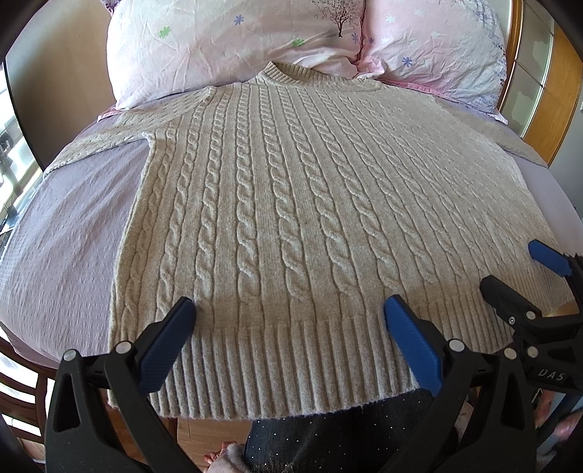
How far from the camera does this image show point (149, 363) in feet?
0.197

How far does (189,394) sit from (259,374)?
38 mm

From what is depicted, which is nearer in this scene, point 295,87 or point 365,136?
point 365,136

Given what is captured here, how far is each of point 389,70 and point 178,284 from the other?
0.535m

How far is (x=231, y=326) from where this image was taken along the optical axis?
0.107 meters

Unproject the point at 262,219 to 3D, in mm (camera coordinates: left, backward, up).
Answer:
(19, -148, 11)

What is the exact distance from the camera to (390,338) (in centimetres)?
10.2

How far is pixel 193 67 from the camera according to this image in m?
0.289

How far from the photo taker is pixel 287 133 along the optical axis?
8.44 inches

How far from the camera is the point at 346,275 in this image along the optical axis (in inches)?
4.93

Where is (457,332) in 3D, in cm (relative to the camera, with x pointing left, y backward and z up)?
(-9.7, -9.8, -5.7)

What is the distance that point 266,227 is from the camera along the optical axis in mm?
144

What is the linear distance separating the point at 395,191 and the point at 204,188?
0.495 feet

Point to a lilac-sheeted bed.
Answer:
[63, 232]

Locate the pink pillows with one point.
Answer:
(233, 44)

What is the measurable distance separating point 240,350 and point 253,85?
388 millimetres

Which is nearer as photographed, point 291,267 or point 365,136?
point 291,267

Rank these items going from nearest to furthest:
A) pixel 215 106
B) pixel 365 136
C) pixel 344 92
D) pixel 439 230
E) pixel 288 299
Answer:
pixel 288 299, pixel 439 230, pixel 365 136, pixel 215 106, pixel 344 92

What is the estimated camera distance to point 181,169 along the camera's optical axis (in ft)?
0.593

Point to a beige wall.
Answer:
(52,88)
